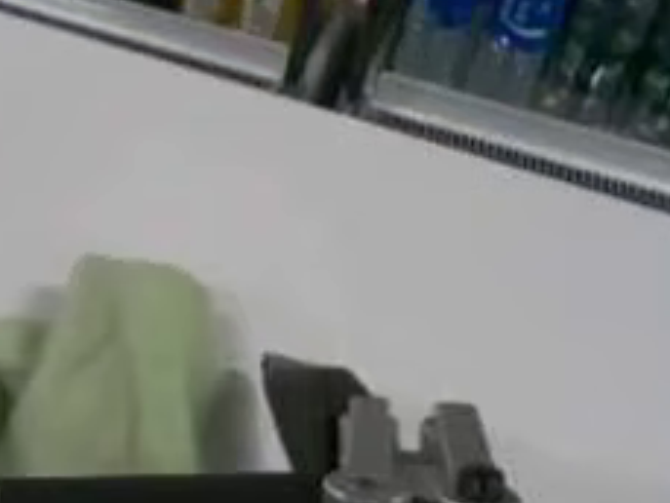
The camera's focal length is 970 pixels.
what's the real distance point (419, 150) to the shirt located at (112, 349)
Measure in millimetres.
126 millimetres

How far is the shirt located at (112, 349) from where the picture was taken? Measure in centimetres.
22.7 centimetres

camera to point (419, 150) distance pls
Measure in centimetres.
31.0 centimetres

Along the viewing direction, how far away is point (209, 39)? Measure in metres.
1.069 metres

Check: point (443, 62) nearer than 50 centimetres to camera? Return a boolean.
False

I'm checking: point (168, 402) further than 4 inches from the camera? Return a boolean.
True

